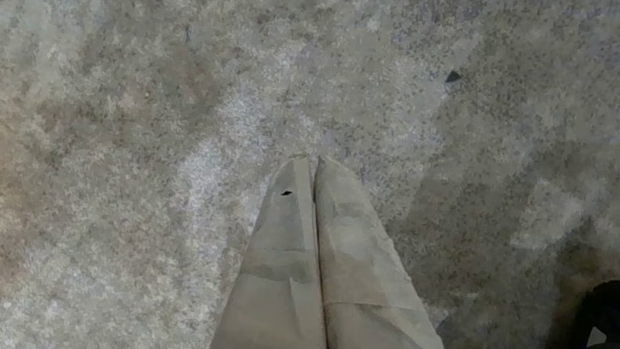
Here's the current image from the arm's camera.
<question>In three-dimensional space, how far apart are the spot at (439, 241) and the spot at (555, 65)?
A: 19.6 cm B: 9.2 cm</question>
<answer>A</answer>
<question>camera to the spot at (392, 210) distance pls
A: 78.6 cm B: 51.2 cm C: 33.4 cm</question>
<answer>B</answer>
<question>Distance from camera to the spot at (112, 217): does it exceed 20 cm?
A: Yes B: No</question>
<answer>A</answer>
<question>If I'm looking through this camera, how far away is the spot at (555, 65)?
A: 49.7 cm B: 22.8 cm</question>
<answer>A</answer>
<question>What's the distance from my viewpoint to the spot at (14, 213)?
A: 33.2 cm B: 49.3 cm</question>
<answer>B</answer>
